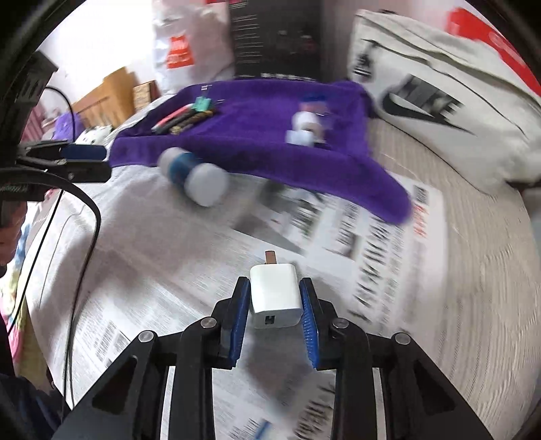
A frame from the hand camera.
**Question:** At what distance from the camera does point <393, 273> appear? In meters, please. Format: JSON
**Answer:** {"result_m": 0.13}

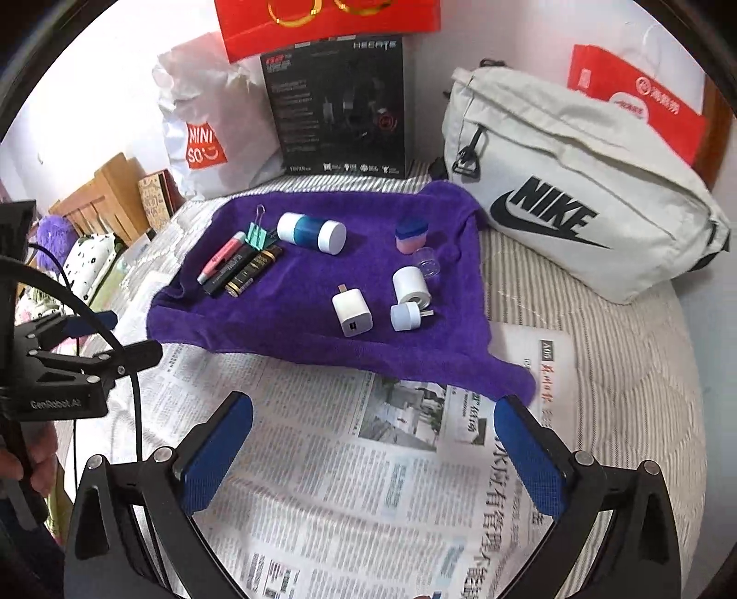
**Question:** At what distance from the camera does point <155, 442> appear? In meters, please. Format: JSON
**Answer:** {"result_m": 0.19}

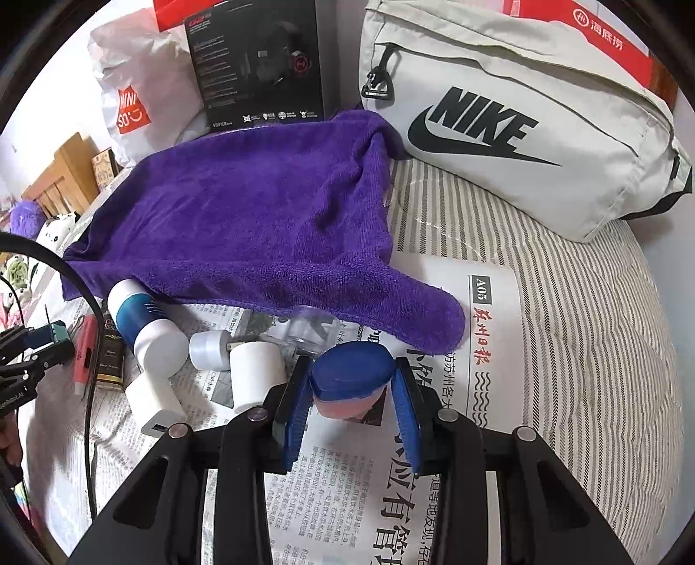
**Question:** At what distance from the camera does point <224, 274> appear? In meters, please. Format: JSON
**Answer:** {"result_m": 0.13}

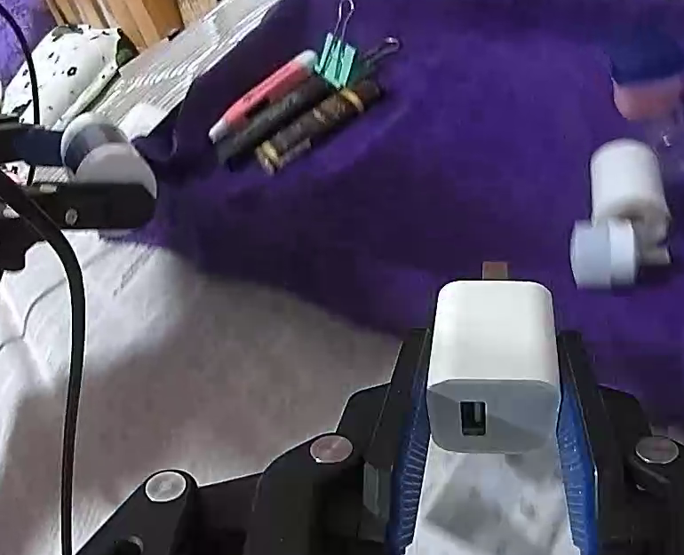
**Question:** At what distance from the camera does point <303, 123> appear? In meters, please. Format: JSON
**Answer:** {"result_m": 0.30}

